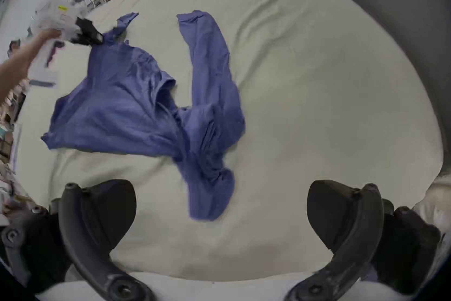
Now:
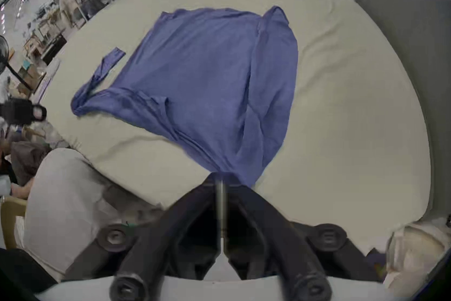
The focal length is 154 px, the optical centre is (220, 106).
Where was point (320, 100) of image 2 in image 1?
[270, 86]
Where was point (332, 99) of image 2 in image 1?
[287, 79]
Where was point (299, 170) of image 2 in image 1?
[259, 197]
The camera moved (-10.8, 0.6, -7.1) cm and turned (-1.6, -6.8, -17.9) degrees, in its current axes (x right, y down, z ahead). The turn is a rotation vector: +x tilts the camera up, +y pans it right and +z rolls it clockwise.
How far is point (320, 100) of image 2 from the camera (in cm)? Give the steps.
Same point in image 1: (270, 86)
Lens distortion: too large to triangulate
Depth by eye ≈ 29.9 cm
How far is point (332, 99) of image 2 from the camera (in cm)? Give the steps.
Same point in image 1: (287, 79)
Lens distortion: too large to triangulate
Depth by eye ≈ 29.7 cm
